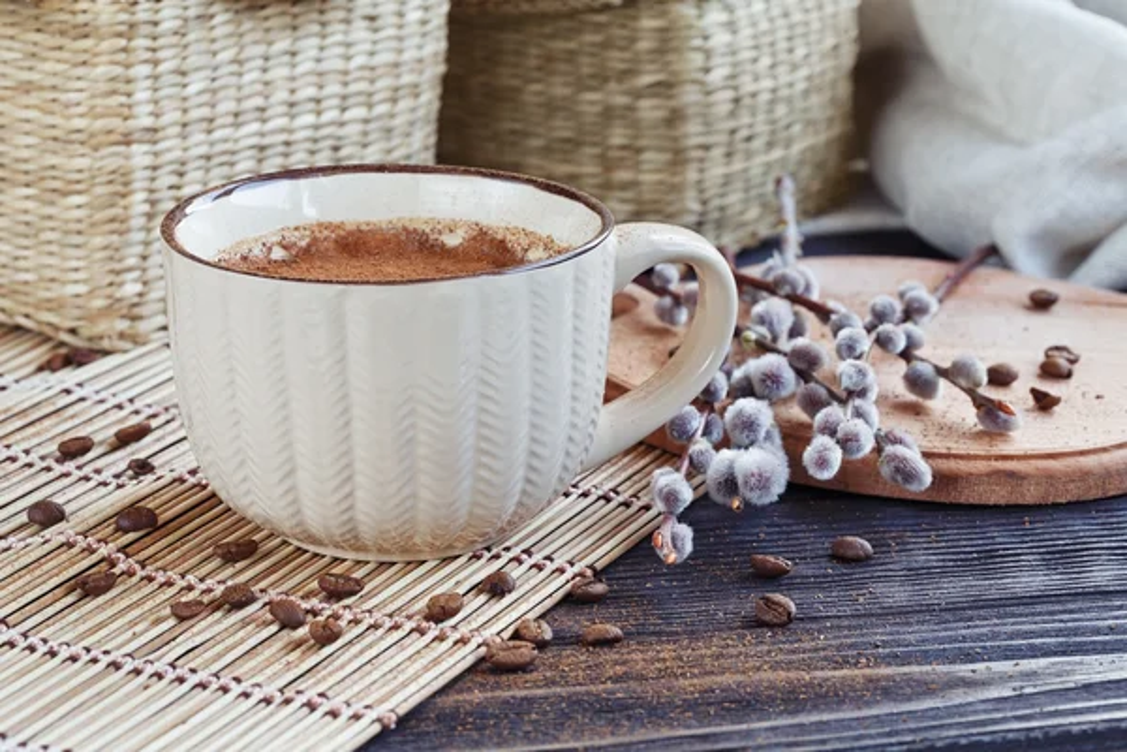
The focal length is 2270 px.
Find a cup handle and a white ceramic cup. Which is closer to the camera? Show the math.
Cup handle: at (694, 344), depth ≈ 54.5 cm
White ceramic cup: at (416, 363), depth ≈ 49.1 cm
Compare the depths: 49.1 < 54.5
Answer: white ceramic cup
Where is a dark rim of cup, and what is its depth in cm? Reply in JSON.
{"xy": [385, 168], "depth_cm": 55.3}
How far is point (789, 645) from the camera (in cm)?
50.0
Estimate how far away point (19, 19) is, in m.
0.600
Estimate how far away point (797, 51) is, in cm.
73.5
